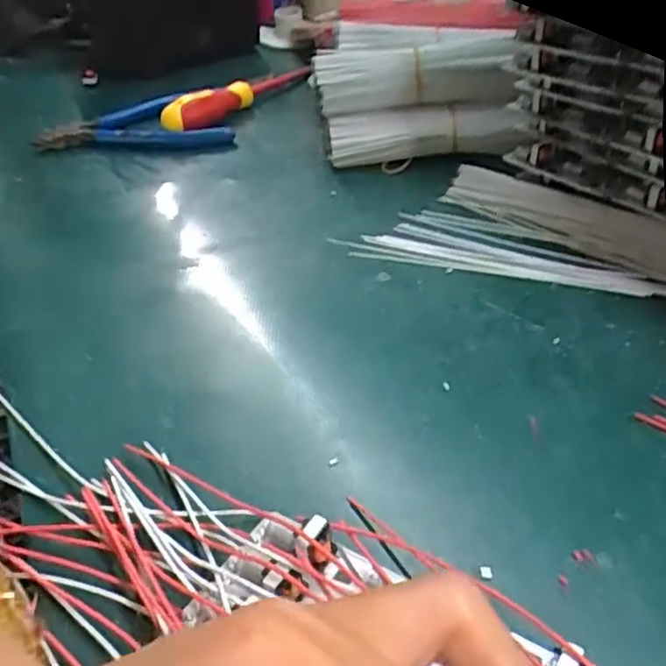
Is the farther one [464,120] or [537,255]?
[464,120]

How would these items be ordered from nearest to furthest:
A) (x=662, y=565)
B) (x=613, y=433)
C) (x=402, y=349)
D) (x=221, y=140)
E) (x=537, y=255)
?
(x=662, y=565), (x=613, y=433), (x=402, y=349), (x=537, y=255), (x=221, y=140)

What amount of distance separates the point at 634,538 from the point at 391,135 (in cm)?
28.5

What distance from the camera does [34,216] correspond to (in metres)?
0.418

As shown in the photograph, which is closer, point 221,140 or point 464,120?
point 464,120

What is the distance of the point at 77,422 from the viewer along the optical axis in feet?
0.843

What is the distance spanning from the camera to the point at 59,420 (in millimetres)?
261

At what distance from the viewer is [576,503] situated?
217mm

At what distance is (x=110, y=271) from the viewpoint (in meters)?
0.348

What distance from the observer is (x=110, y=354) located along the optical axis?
0.285m

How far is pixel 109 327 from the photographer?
0.992 ft

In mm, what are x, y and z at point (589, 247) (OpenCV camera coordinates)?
(123, -41, 323)

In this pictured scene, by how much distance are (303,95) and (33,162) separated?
196mm

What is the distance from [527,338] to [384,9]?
26.3 centimetres

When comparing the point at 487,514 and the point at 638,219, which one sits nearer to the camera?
the point at 487,514

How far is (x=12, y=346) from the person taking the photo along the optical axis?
0.299m

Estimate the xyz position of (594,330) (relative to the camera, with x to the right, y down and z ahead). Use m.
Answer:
(0.110, -0.001, 0.282)

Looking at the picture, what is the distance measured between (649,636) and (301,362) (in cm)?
16.6

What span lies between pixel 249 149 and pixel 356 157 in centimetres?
8.1

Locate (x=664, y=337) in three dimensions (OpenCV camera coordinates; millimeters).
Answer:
(136, 2, 276)

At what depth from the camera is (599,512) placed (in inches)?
8.42

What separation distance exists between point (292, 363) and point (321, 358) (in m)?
0.013

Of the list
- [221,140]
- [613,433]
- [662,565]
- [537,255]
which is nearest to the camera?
[662,565]
